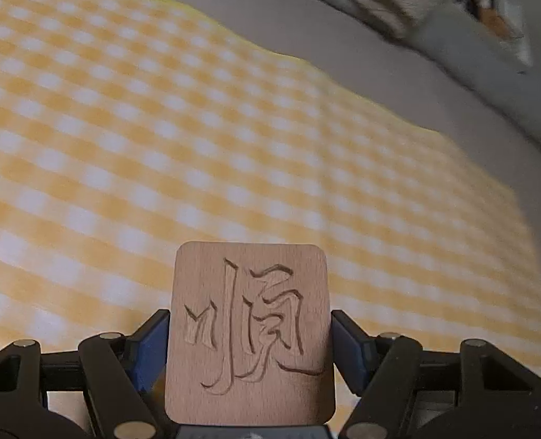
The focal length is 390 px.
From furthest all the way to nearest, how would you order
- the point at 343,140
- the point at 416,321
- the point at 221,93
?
1. the point at 343,140
2. the point at 221,93
3. the point at 416,321

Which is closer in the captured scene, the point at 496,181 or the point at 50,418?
the point at 50,418

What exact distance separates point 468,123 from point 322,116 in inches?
18.29

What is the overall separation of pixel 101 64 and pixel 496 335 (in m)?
0.576

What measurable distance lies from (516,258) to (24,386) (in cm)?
70.5

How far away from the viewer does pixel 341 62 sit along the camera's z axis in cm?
62.6

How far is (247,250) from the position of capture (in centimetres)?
14.1

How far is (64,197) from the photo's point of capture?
0.266 m

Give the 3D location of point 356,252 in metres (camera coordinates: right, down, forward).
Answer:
(0.090, 0.034, 0.404)

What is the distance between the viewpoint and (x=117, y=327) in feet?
0.797

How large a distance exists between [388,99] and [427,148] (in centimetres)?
11.4

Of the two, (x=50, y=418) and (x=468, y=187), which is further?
(x=468, y=187)

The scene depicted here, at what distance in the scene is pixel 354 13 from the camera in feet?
2.525

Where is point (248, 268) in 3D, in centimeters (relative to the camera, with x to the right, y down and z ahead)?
(-0.8, 1.7, 13.8)

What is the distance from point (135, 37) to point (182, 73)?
0.073 metres

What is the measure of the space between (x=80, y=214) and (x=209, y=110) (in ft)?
0.633

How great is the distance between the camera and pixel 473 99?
0.893 meters

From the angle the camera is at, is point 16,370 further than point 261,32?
No

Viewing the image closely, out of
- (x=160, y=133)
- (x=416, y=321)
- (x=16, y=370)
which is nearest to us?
(x=16, y=370)

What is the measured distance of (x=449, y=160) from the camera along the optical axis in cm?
59.8

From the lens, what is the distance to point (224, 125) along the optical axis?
406mm

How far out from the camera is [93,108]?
1.054 ft

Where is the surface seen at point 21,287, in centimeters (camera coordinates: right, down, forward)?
(-16.1, 4.4, 21.5)
